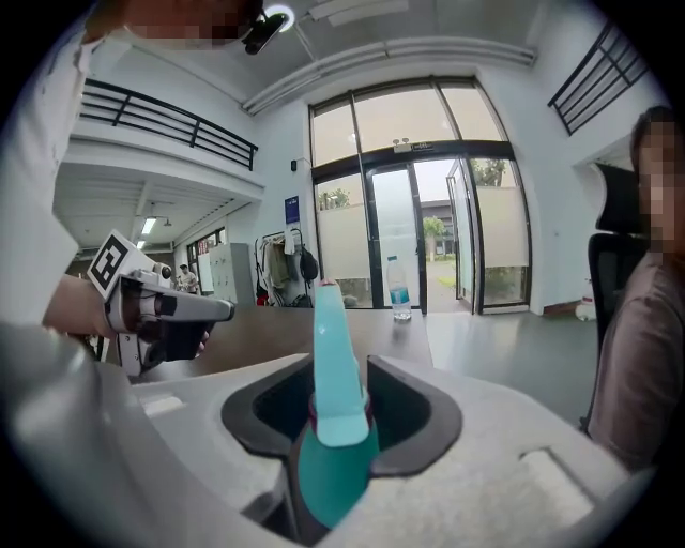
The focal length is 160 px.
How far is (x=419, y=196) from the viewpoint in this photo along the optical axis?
2159 mm

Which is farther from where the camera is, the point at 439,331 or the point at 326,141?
the point at 326,141

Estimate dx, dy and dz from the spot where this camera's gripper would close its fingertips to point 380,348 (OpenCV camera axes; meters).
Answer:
(0.096, 0.125, 0.278)

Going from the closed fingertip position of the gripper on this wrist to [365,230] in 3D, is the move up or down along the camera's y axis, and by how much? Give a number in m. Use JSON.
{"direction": "up", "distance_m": 0.797}

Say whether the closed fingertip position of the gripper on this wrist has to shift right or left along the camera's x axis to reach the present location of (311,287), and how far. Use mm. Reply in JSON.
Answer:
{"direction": "left", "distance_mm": 514}

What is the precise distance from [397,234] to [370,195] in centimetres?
75.7

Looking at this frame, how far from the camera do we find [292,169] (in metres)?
2.412

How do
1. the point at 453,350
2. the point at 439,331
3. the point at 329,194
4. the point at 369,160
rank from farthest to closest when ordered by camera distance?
the point at 329,194, the point at 369,160, the point at 439,331, the point at 453,350

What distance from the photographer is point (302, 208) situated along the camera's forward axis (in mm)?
2488

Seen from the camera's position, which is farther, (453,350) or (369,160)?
(369,160)

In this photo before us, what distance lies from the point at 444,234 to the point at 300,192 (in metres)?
2.507

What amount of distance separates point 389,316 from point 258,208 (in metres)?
3.256

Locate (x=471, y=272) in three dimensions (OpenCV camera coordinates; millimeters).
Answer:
(1879, -76, 2066)

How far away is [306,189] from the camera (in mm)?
2480

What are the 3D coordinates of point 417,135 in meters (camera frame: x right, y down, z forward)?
(1.164, -2.275, 1.979)

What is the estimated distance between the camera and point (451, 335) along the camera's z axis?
5.654 feet

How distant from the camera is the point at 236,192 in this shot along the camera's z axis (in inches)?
87.13

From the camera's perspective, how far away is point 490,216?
1.821m

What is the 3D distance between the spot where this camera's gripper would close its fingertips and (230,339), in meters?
0.552

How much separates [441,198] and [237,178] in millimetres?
3413

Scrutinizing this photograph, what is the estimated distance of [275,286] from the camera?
92.05 inches

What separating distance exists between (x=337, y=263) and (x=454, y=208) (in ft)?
7.295

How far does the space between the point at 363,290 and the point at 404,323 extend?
2178 mm

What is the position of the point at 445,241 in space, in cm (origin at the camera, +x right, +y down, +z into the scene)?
(168.3, -60.5, 243.7)

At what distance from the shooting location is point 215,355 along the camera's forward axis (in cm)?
36.1

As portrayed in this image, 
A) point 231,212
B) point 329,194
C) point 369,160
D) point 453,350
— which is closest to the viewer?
point 453,350

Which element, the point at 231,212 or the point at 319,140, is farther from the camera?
the point at 231,212
